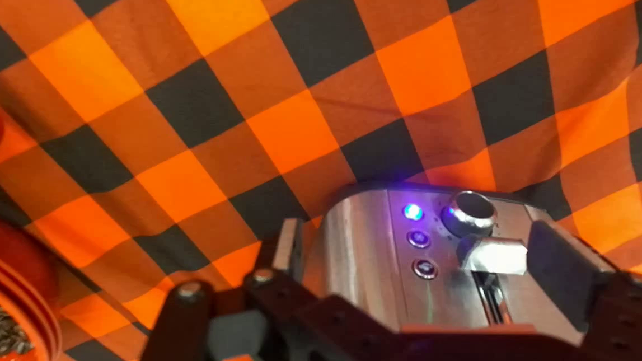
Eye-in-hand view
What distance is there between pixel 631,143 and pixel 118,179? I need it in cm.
30.1 centimeters or so.
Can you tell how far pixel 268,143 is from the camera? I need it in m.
That's 0.234 meters.
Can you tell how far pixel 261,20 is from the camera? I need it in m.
Close to 0.199 meters.
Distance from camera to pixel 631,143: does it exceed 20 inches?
No
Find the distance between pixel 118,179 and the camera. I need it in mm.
It's about 251 millimeters away.
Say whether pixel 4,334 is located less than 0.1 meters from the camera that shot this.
No
